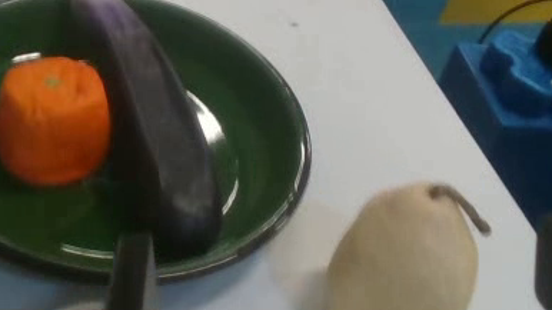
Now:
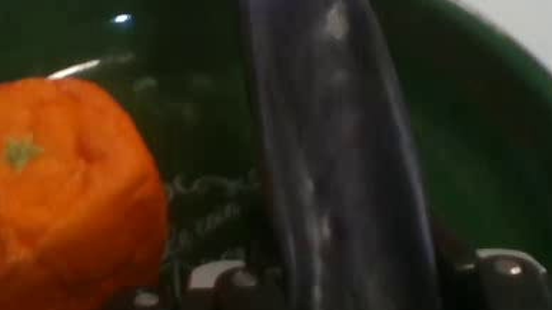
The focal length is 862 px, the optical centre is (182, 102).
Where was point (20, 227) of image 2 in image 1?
[45, 106]
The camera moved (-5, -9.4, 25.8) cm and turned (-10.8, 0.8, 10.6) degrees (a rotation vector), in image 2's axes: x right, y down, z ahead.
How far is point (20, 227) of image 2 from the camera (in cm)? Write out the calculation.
Match in image 1: (45, 106)
Lens distortion: small
Without the rotation = (45, 106) rotated by (10.8, -0.8, -10.6) degrees = (19, -31)
Disparity in y = -31 - 227 = -258 px
Pixels from centre = -31 - 102 = -133 px
Depth = (focal length × move down - pixels from centre × move ahead) / disparity = (862 × (-9.4) - (-133) × 25.8) / (-258) = (-8102.8 - (-3431.4)) / (-258) = -4671.4 / (-258) = 18.1 cm
